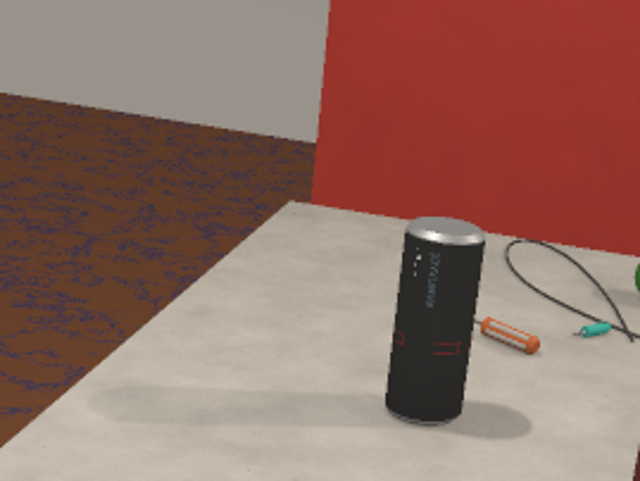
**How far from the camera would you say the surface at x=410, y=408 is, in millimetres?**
829

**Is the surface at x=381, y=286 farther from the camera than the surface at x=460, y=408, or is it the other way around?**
surface at x=381, y=286

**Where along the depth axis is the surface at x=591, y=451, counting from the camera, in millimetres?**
815

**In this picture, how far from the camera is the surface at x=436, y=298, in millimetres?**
806

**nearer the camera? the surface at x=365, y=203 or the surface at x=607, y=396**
surface at x=607, y=396

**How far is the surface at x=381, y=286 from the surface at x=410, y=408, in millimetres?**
300

